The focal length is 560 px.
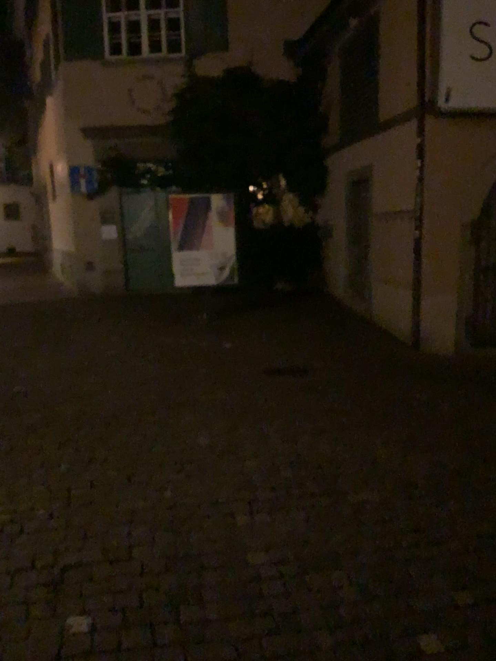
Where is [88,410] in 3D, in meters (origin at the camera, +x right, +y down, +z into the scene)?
(-1.28, 0.70, 4.50)

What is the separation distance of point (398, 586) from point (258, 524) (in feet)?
2.47

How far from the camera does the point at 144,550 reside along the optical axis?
2596mm

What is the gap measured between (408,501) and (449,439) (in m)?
1.09

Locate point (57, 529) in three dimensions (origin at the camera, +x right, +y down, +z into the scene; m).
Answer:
(-0.93, 1.01, 2.74)

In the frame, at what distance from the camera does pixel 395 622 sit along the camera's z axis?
2.19 meters

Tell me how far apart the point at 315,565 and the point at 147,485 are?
3.74 feet

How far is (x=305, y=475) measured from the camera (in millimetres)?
3445

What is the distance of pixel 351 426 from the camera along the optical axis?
170 inches

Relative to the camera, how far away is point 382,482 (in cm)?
337

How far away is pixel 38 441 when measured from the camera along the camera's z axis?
12.7 ft

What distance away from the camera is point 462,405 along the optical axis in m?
4.82

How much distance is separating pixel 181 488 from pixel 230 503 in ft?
1.08

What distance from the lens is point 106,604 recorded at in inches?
87.4

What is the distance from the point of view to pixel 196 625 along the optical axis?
2137 millimetres

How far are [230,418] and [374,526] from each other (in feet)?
5.77

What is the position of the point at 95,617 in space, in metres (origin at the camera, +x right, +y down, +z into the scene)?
(-0.58, 1.13, 2.15)
